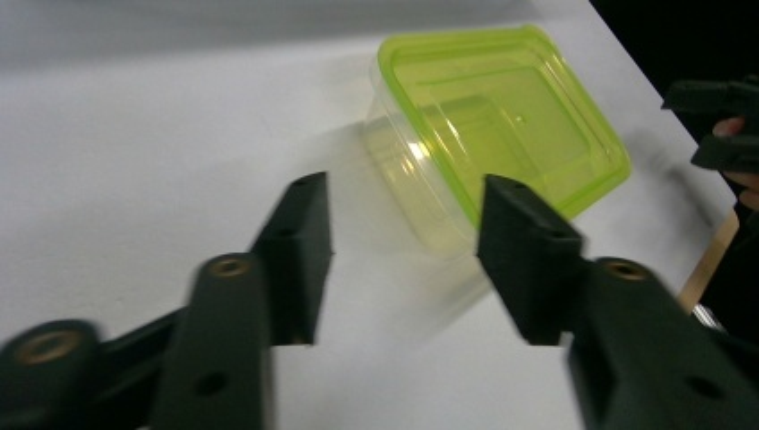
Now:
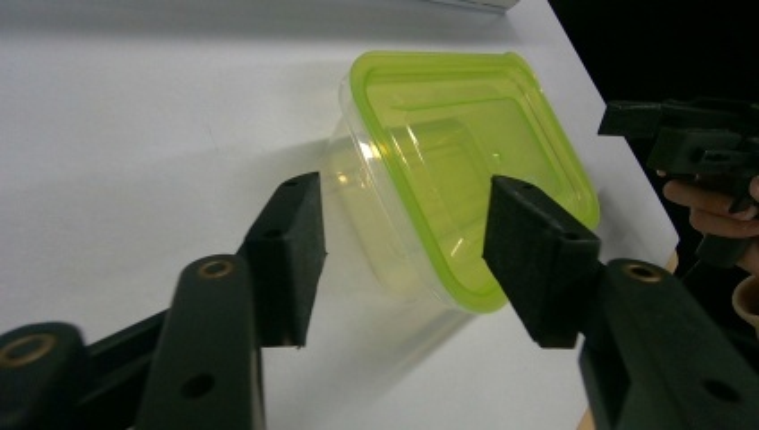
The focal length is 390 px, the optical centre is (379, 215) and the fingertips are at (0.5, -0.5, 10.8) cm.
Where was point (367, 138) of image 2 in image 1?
[403, 117]
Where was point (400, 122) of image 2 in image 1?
[428, 99]
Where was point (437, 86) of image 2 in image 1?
[459, 62]
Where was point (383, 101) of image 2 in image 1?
[410, 79]
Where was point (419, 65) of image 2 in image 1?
[439, 44]
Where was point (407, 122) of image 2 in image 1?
[435, 99]
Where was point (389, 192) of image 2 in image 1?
[425, 163]
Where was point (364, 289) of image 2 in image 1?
[407, 248]
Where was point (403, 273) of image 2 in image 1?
[442, 234]
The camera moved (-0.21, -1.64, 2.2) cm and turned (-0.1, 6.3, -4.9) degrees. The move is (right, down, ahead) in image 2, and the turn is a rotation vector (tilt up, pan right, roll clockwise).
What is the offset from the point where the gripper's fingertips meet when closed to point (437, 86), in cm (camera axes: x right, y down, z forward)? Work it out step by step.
In image 1: (459, 62)
Lens distortion: small
Without the rotation = (459, 62) rotated by (0.1, -6.3, 4.9) degrees = (428, 69)
Disparity in y = 69 - 86 = -17 px
Pixels from centre = 69 - 215 = -146 px
Depth = (focal length · move down - pixels from centre · move ahead) / disparity = (390 · (-1.64) - (-146) · 2.2) / (-17) = (-639.6 - (-321.2)) / (-17) = -318.4 / (-17) = 18.7 cm
Right of the camera = (x - centre x) · depth / focal length = (437 - 379) · 18.7 / 390 = 2.8 cm
Down from the camera = (y - centre y) · depth / focal length = (86 - 215) · 18.7 / 390 = -6.2 cm
Offset = (right, down, depth) - fingertips = (2.8, -6.2, 18.7) - (0.5, -0.5, 10.8) = (2.3, -5.7, 7.9) cm
Between the fingers? no
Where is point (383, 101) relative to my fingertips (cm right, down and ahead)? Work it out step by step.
In image 1: (410, 79)
Lens distortion: small
Without the rotation = (410, 79) rotated by (0.1, -6.3, 4.9) degrees = (379, 80)
Disparity in y = 80 - 101 = -21 px
Pixels from centre = 80 - 215 = -135 px
Depth = (focal length · move down - pixels from centre · move ahead) / disparity = (390 · (-1.64) - (-135) · 2.2) / (-21) = (-639.6 - (-297)) / (-21) = -342.6 / (-21) = 16.3 cm
Right of the camera = (x - centre x) · depth / focal length = (383 - 379) · 16.3 / 390 = 0.2 cm
Down from the camera = (y - centre y) · depth / focal length = (101 - 215) · 16.3 / 390 = -4.8 cm
Offset = (right, down, depth) - fingertips = (0.2, -4.8, 16.3) - (0.5, -0.5, 10.8) = (-0.3, -4.3, 5.5) cm
Between the fingers? no
